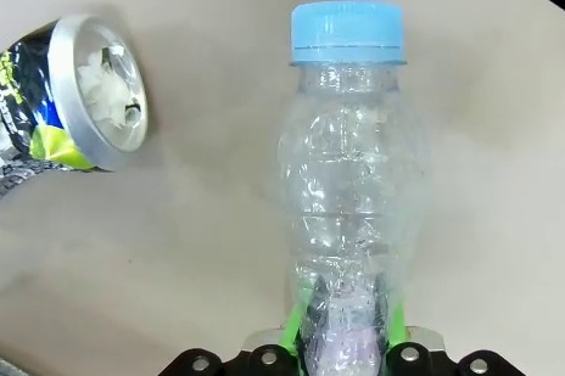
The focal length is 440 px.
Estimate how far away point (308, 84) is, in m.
0.11
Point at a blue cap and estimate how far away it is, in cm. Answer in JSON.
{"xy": [358, 31], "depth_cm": 10.1}
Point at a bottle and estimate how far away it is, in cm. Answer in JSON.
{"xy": [350, 144], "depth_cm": 10.5}
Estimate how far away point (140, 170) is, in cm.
15.7
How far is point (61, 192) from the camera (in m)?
0.16
